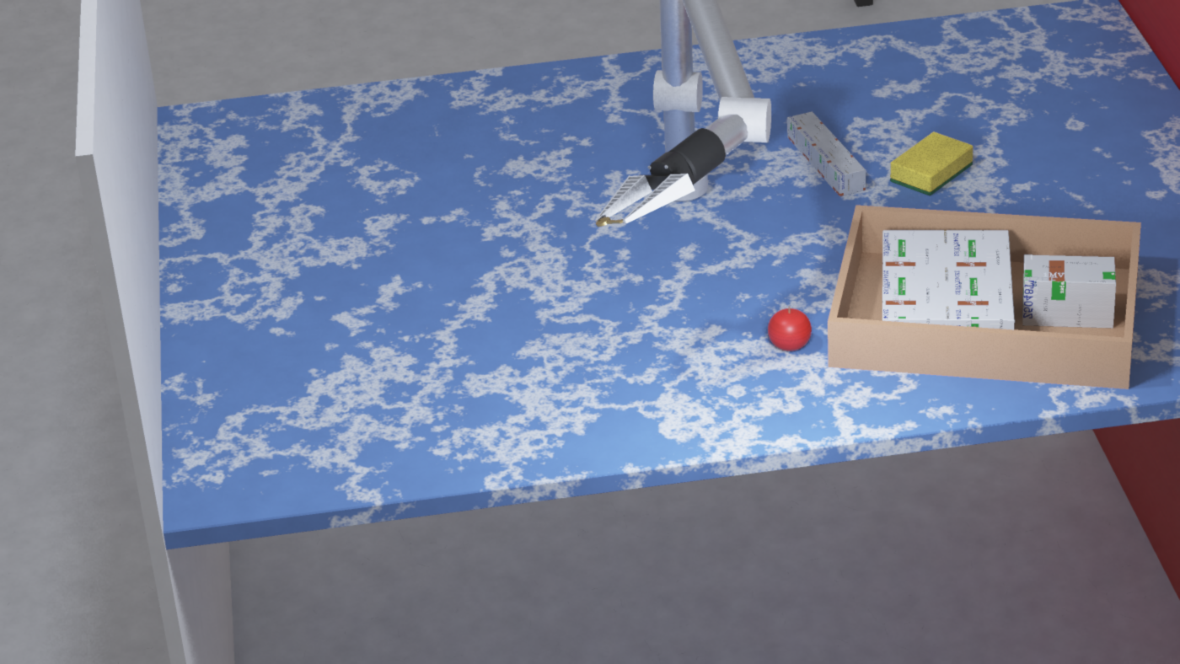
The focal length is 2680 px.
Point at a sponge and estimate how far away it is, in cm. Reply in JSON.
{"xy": [931, 163], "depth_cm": 399.1}
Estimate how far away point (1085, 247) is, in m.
3.78
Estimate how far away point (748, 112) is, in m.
3.58
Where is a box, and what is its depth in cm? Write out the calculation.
Location: (947, 278)
Endpoints: (882, 278), (1010, 280)
Apparent span = sqrt((1010 - 882)^2 + (280 - 278)^2) = 128 px
Real span: about 17.4 cm
Distance from the camera = focal length * real span / apparent span = 2680 * 17.4 / 128 = 364.3 cm
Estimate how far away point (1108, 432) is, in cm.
486.1
